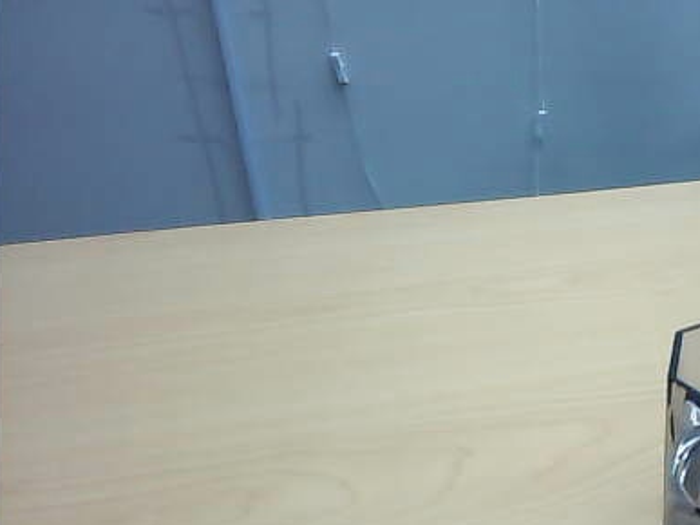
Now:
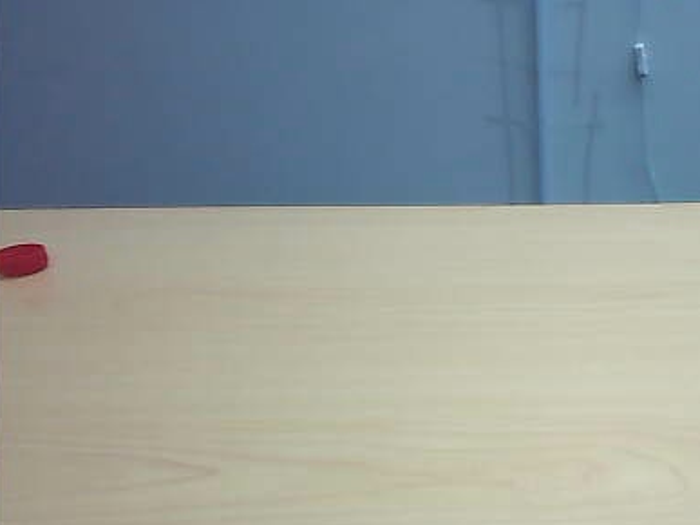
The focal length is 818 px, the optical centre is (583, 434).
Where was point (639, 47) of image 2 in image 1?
[335, 56]
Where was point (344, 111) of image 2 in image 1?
[8, 140]
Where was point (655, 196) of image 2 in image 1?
[380, 205]
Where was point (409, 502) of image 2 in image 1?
out of view
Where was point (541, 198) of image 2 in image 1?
[252, 214]
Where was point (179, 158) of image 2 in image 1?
out of view
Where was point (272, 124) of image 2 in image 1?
out of view
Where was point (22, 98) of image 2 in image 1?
out of view
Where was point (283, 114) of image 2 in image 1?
out of view
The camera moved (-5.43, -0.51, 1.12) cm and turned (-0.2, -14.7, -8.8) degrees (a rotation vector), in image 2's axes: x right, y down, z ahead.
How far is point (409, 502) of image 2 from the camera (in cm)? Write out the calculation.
Match in image 1: out of view, so can't triangulate
Depth: about 35.5 cm
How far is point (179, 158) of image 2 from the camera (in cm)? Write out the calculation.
Match in image 1: out of view, so can't triangulate
Depth: about 173.4 cm
